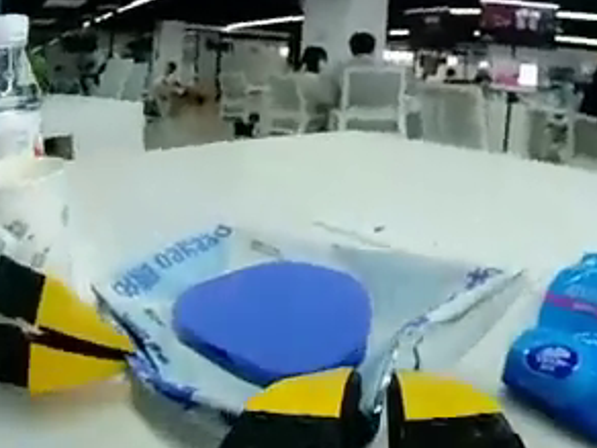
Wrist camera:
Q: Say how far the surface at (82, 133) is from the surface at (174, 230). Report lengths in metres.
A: 1.799 metres
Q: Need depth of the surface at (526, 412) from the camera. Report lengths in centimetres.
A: 16.3 centimetres
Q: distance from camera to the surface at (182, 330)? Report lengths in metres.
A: 0.192 metres
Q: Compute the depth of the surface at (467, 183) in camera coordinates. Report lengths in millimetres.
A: 587 millimetres
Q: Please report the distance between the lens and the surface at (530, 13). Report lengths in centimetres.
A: 249.9 centimetres
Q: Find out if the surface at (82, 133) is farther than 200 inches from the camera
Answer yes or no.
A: No
